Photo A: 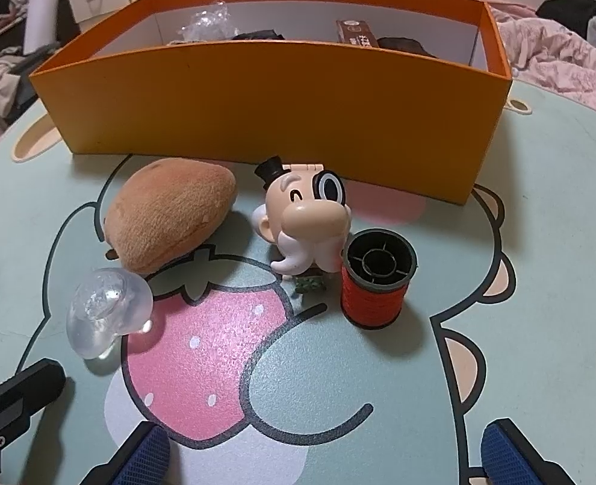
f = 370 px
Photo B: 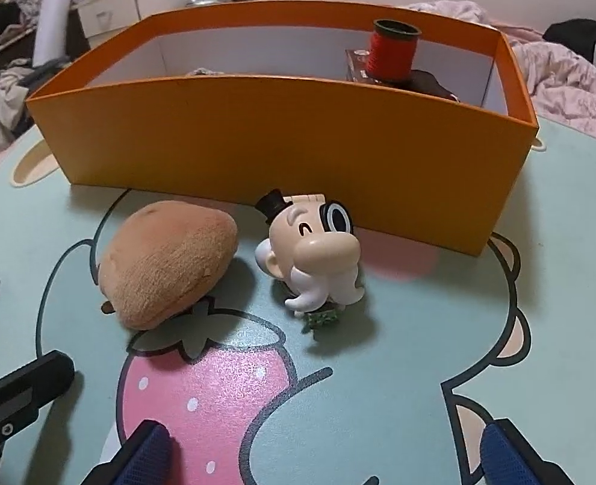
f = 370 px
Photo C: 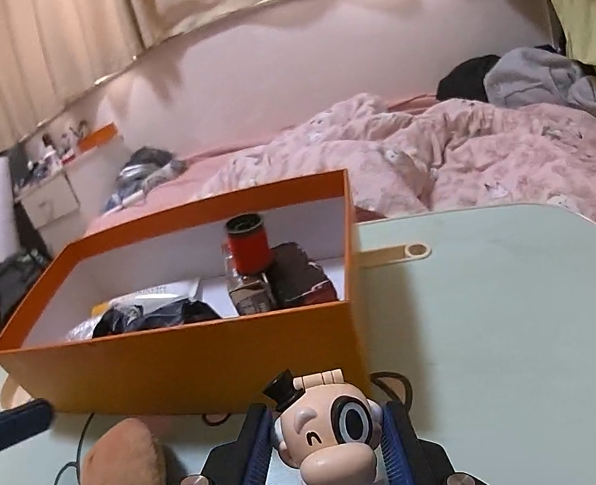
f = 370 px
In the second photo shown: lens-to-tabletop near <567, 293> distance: 131 millimetres
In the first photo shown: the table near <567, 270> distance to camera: 133 millimetres
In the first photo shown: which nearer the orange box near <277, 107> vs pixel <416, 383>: pixel <416, 383>
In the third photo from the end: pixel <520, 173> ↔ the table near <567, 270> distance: 62 millimetres
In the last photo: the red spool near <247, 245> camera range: 194 millimetres
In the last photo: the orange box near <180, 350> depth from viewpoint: 146 millimetres
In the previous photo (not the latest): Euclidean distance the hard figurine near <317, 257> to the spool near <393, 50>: 110 millimetres
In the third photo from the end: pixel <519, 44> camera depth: 641 millimetres
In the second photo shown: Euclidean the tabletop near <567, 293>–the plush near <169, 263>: 160 millimetres
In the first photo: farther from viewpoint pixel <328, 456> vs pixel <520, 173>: pixel <520, 173>
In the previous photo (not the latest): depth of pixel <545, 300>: 129 millimetres
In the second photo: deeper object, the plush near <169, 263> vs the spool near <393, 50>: the spool
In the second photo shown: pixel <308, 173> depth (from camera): 144 millimetres
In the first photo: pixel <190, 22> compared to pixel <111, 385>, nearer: pixel <111, 385>
